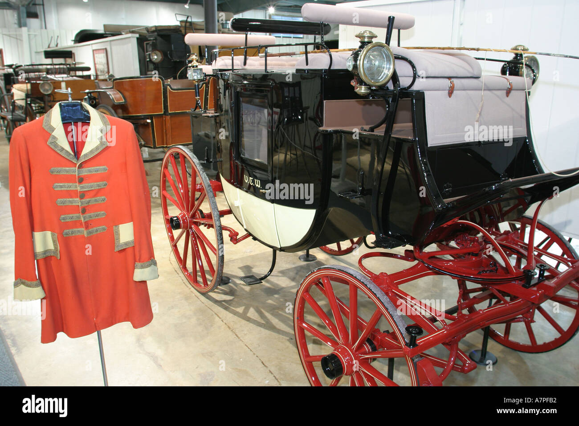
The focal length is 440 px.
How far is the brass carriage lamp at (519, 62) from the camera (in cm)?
237.1
